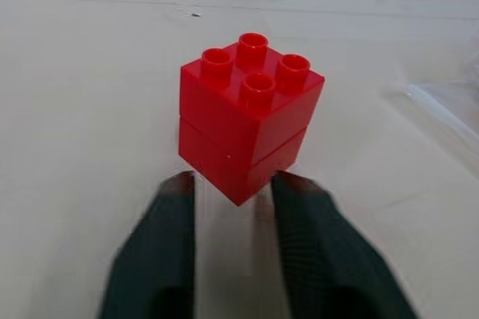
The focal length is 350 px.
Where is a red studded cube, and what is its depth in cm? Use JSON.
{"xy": [249, 96], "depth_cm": 8.1}
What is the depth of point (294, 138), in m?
0.10
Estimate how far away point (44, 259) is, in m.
0.09
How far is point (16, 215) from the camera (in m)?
0.10
